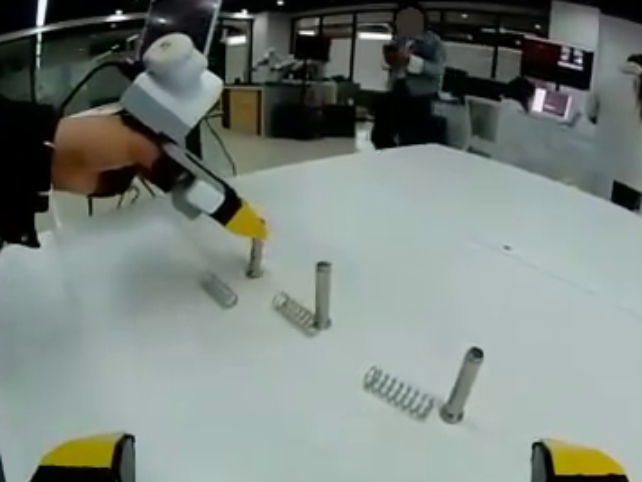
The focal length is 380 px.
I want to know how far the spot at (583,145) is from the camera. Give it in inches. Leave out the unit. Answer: 41.5
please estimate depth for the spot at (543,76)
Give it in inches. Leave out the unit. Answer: 104.1
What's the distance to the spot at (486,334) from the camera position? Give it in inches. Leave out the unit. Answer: 12.3
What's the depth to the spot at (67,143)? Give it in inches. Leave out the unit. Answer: 9.6
